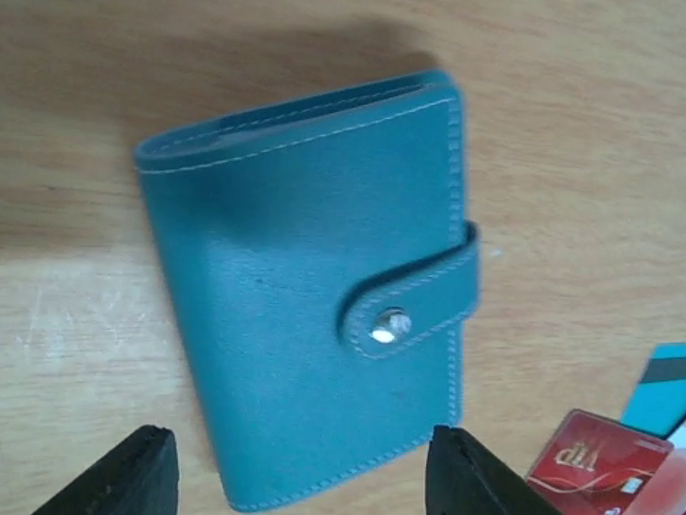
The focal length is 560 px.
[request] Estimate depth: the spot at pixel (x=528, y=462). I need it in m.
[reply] 0.235 m
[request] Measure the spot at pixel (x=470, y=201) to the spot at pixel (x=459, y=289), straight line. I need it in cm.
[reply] 3.0 cm
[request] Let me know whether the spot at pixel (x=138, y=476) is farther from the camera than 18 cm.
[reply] no
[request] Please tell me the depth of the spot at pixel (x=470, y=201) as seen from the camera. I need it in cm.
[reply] 16.4 cm
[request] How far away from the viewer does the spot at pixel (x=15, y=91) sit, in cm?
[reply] 10.1 cm
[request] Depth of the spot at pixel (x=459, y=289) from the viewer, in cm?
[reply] 14.6 cm
